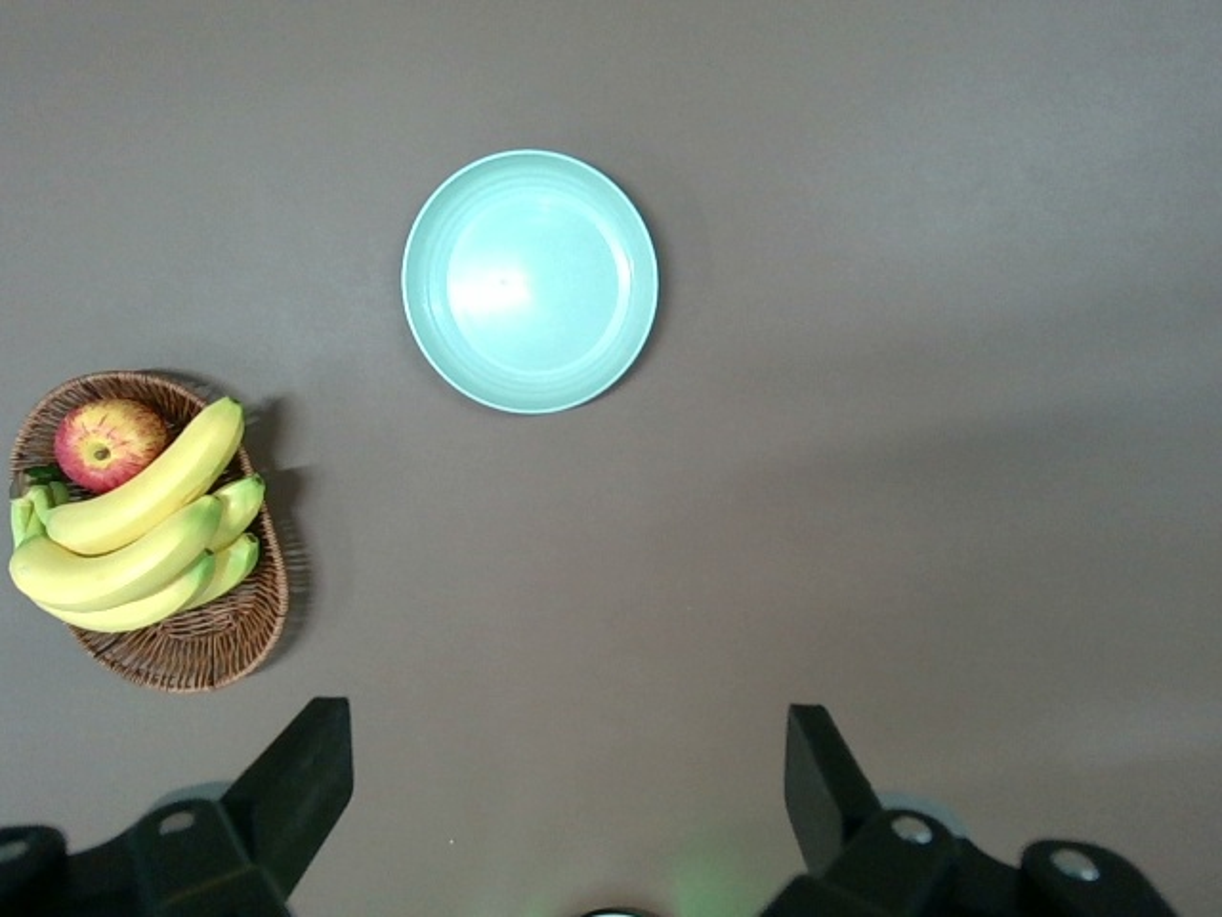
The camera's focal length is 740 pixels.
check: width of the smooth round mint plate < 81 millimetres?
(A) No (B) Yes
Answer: (A)
